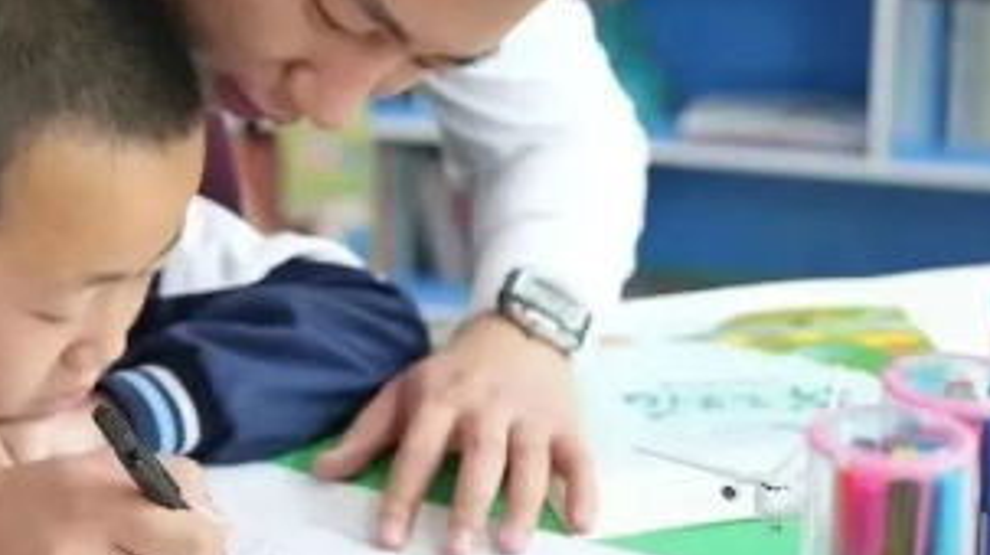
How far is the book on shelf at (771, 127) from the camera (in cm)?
301.2
